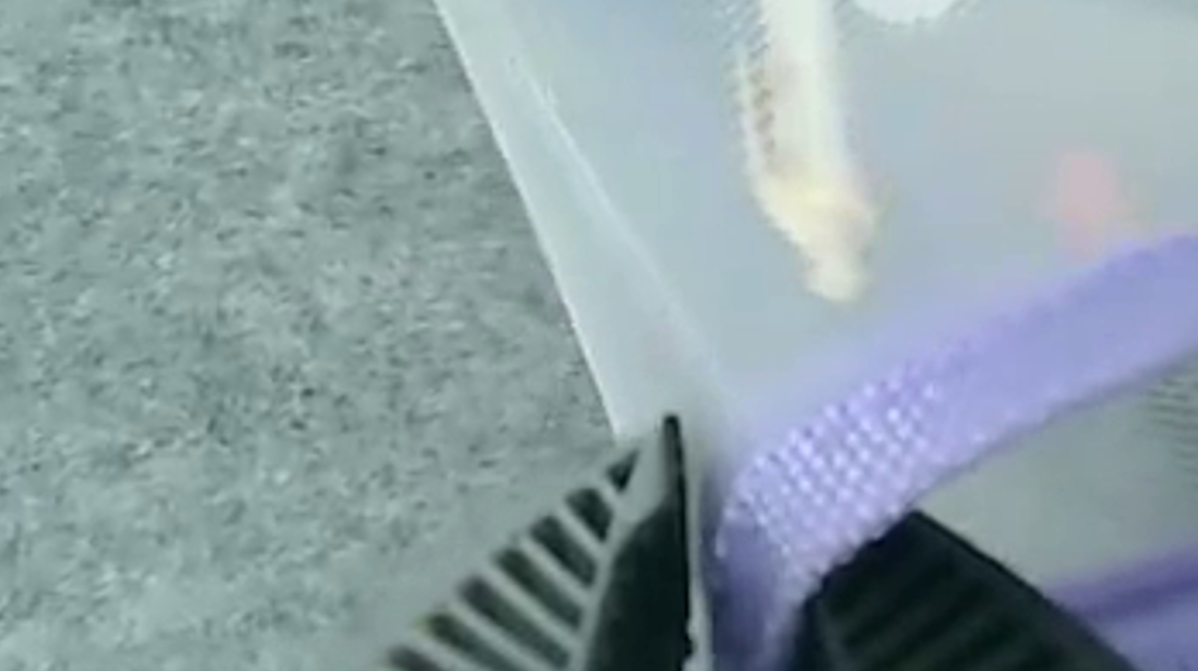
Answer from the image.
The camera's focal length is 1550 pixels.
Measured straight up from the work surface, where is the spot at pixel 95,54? about 0.0 cm
